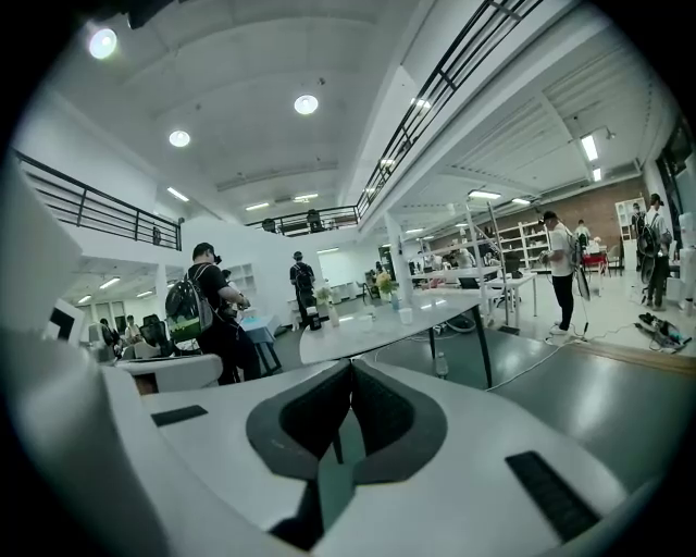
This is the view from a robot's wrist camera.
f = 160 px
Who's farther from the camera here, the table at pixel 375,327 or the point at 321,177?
Looks like the point at 321,177.
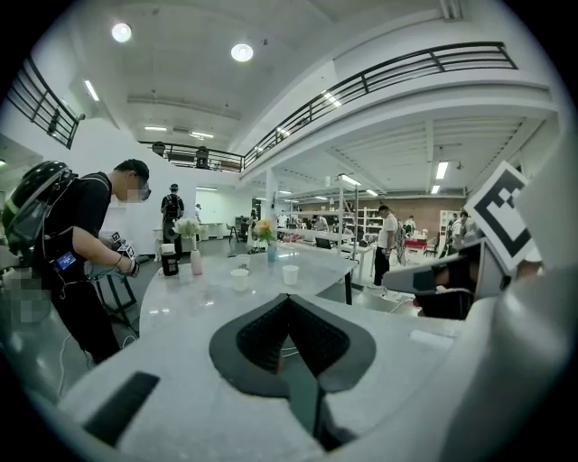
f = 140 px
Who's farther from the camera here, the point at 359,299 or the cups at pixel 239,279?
Looks like the point at 359,299.
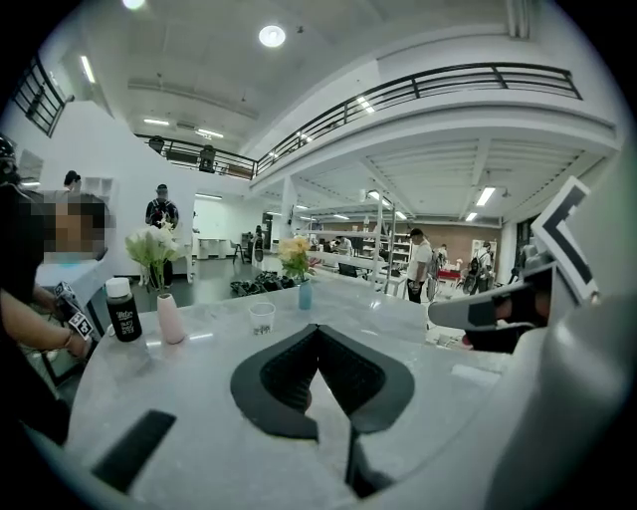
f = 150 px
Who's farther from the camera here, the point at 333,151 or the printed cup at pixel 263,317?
Looks like the point at 333,151.
